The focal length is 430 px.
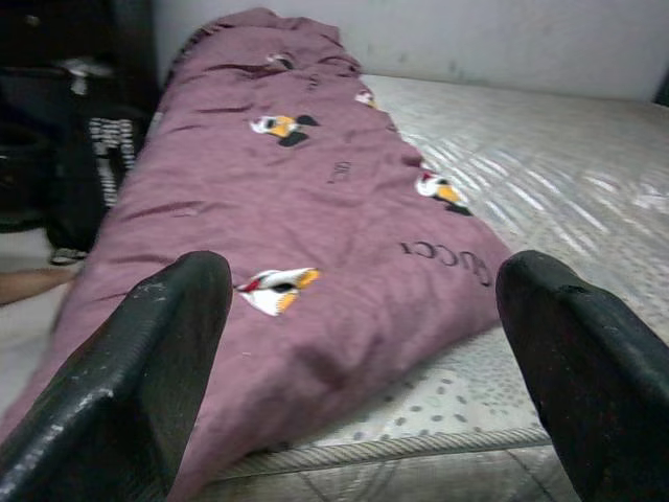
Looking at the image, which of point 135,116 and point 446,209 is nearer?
point 446,209

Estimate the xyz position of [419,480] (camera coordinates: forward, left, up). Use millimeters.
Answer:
(283, -55, -154)

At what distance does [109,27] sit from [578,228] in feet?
3.356

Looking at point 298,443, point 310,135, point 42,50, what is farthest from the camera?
point 42,50

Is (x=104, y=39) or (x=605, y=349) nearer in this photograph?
(x=605, y=349)

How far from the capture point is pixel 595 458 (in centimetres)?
6.6

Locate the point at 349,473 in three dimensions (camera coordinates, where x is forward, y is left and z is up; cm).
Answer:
(27.3, -0.8, -14.3)

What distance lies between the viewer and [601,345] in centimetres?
6.3

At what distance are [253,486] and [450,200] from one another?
0.445 meters

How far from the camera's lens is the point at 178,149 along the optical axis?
65.5cm

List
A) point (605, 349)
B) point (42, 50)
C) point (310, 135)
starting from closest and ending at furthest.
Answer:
point (605, 349)
point (310, 135)
point (42, 50)

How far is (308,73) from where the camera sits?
3.584ft

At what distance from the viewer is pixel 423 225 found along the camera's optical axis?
0.404 meters

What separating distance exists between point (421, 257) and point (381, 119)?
1.948 feet

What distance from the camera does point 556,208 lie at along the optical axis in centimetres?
66.5

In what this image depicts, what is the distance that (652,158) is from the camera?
98.1 centimetres

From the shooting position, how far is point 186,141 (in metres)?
0.681

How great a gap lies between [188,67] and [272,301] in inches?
34.28

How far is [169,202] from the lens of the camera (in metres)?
0.496

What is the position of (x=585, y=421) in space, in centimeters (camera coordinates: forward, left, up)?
(6.8, -4.0, -2.7)

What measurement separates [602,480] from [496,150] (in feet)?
2.931

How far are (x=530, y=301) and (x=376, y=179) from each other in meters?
0.537
